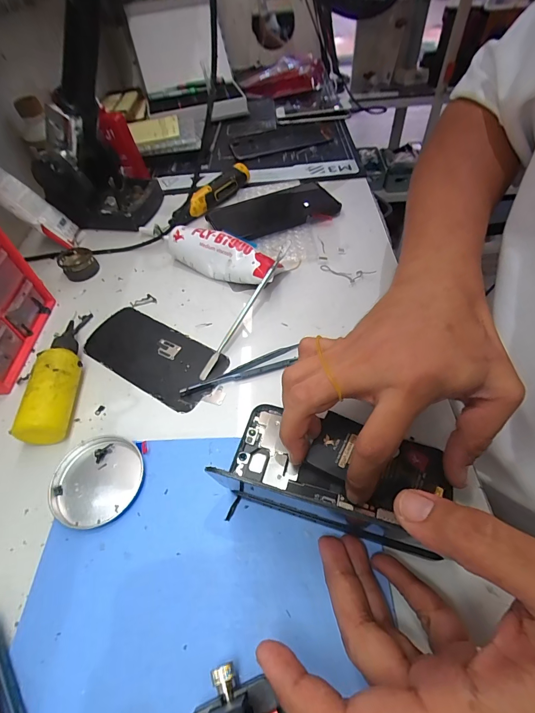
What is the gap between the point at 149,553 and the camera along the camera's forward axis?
0.221 meters

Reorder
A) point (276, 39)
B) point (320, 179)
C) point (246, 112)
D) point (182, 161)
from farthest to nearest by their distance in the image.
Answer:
point (276, 39) > point (246, 112) > point (182, 161) > point (320, 179)

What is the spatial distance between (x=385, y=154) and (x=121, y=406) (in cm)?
154.7

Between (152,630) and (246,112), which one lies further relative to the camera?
(246,112)

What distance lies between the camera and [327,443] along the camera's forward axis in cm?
24.4

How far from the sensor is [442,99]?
42.67 inches

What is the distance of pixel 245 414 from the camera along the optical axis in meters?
0.287

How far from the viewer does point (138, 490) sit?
24.5cm

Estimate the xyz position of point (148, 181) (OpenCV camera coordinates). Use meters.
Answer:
(-0.172, -0.253, 0.492)

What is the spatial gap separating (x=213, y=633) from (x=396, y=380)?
0.179 m

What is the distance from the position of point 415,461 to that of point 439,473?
0.62 inches

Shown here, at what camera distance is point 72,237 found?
0.436m

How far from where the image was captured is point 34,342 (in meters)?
0.353

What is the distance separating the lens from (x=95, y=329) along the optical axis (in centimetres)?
35.3

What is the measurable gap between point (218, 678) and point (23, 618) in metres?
0.131

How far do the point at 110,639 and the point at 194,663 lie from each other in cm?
5.2

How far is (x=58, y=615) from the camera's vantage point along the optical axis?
8.09 inches

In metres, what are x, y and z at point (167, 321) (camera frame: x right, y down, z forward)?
(-0.104, -0.037, 0.355)

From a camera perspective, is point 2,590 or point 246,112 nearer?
point 2,590

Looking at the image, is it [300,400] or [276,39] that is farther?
[276,39]

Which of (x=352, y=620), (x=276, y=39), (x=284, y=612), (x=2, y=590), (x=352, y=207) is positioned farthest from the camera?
(x=276, y=39)

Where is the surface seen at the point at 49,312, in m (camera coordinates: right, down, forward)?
(-0.241, -0.049, 0.377)

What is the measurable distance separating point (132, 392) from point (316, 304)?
0.653 feet
